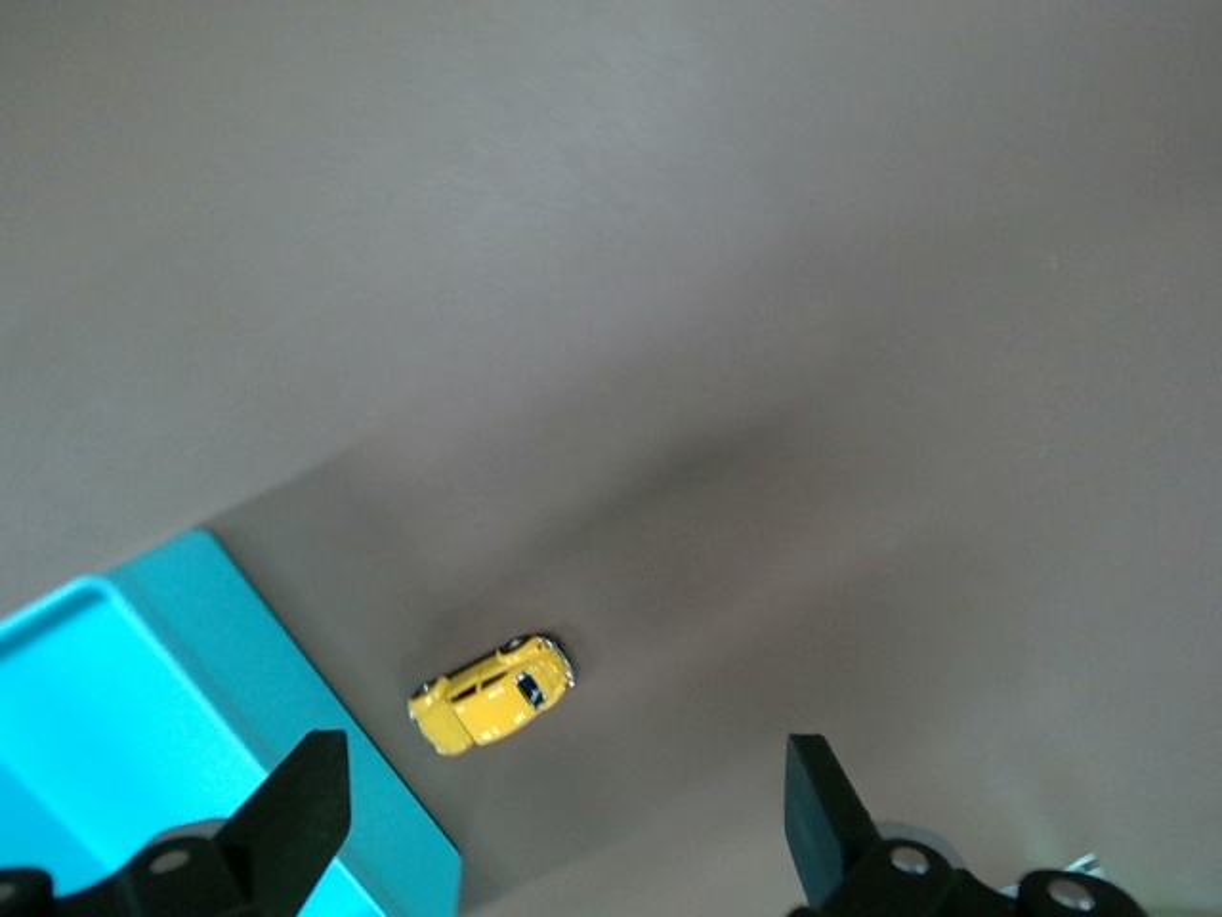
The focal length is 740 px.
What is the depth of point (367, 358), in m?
0.433
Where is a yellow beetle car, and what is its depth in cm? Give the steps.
Pixel: (478, 705)
Opposite edges: (421, 731), (570, 657)
Span in the image = √((570 − 421)² + (731 − 657)²) = 166 px
True span ≈ 10.8 cm
Depth = focal length × true span / span in the image = 740 × 10.8 / 166 = 48.1 cm
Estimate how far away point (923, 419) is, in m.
0.447
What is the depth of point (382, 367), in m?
0.435
